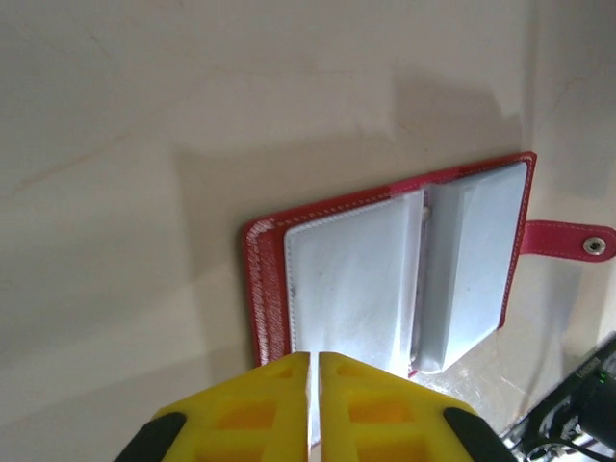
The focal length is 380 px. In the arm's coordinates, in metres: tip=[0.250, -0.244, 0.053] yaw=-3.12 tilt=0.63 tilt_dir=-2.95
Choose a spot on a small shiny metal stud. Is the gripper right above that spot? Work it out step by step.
Small shiny metal stud: at (595, 245)
Going straight down, the gripper lands at: (257, 317)
Offset right in the image ≈ 0.187 m
Offset up in the image ≈ -0.014 m, after correcting for the viewing angle (in raw pixels, the point is above the landing spot)
Image right, in the arm's axes = (cos(yaw), sin(yaw)) = (cos(-3.12), sin(-3.12)) = (-1.000, -0.022)
Image up, in the arm's axes = (-sin(yaw), cos(yaw)) = (0.022, -1.000)
Move = offset right * image right + offset up * image up = 0.187 * (-1.000, -0.022) + (-0.014) * (0.022, -1.000) = (-0.187, 0.010) m
Target = tip + move = (0.250, -0.244) + (-0.187, 0.010) = (0.063, -0.234) m
Length of the move = sqrt((-0.187)^2 + 0.010^2) = 0.187 m
Lined up (within 0.02 m)? 0.187 >= 0.02, so no
